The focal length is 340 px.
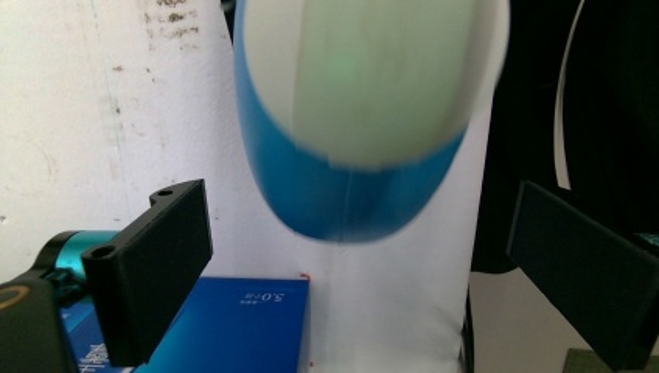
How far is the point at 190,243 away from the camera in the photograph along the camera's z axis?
0.090 meters

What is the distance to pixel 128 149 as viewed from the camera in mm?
274

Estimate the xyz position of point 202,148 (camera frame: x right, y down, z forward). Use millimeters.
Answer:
(-103, -31, 273)

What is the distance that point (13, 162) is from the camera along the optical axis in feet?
0.916

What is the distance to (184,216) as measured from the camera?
0.286 feet

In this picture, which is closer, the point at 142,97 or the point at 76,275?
the point at 76,275

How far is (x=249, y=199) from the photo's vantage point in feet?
0.930

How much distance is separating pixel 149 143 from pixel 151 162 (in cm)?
1.5

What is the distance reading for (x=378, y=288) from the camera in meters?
0.304

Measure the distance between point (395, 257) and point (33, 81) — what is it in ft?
1.065

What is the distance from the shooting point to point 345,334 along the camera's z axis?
1.043 ft

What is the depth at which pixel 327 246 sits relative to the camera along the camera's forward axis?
0.293 m

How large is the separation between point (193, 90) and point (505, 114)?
0.308 metres

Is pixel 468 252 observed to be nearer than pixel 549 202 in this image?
No

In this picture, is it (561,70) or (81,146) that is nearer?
(81,146)

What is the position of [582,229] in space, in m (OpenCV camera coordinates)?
(0.056, 0.009, 0.074)

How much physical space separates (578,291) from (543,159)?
1.114 ft

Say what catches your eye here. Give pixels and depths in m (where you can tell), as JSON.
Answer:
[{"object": "blue box", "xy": [240, 327], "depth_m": 0.239}, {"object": "bottle", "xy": [350, 132]}]
